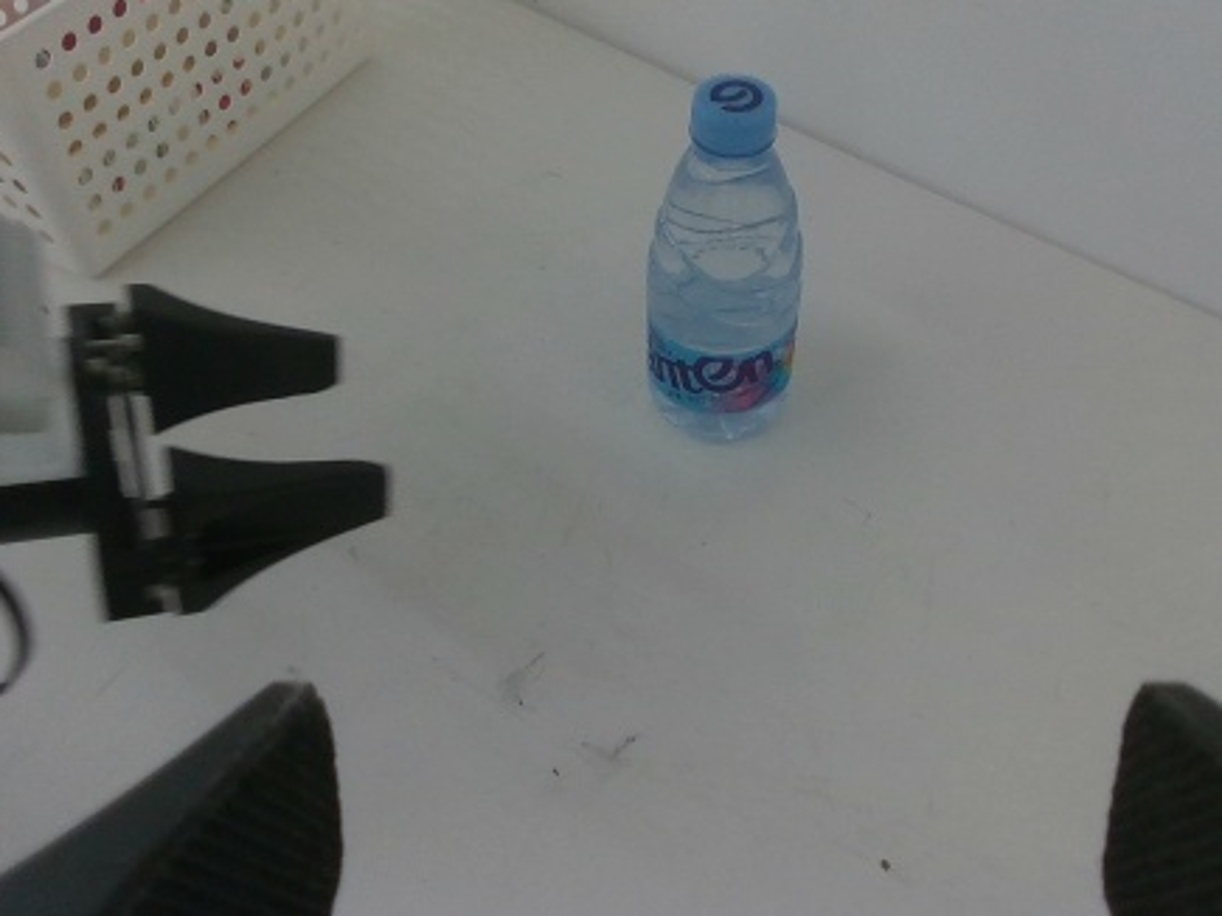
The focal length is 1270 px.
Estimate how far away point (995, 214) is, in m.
0.673
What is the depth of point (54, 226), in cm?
59.2
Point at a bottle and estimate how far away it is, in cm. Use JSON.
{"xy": [726, 271], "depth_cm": 49.0}
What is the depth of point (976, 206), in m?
0.678
